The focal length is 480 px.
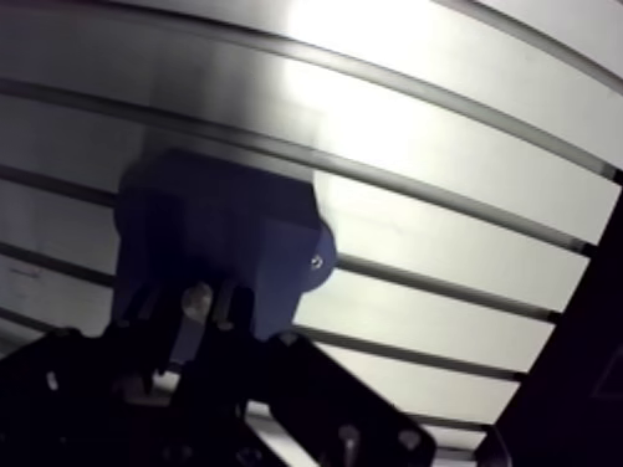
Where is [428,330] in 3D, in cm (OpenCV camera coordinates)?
(7.1, 5.9, 27.9)

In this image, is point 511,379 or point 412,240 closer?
point 412,240

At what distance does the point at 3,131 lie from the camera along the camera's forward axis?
22.1 centimetres

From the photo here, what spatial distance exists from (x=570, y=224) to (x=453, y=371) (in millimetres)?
120

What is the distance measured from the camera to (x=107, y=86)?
0.712 ft

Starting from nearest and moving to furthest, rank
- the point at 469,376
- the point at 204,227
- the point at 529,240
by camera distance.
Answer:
the point at 204,227, the point at 529,240, the point at 469,376

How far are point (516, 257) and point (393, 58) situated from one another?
0.442ft

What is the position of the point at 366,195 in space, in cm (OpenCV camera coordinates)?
(2.8, -2.0, 24.5)

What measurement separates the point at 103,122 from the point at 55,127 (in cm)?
2.9

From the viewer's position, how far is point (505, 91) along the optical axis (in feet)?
0.741

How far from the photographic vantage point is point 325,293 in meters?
0.266

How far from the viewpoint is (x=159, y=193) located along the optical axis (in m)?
0.170

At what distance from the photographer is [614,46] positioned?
0.215m

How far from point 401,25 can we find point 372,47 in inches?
0.73

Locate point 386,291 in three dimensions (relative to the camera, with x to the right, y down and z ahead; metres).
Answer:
(0.042, 0.033, 0.267)

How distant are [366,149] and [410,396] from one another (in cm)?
16.7

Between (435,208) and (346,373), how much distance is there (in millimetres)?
155

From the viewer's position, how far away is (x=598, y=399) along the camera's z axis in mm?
1611

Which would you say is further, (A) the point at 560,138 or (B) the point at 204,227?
(A) the point at 560,138

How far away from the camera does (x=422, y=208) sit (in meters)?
0.249

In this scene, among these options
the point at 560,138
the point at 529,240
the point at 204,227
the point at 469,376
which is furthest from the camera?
the point at 469,376

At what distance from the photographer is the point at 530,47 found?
8.54 inches

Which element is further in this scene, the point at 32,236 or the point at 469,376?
the point at 469,376
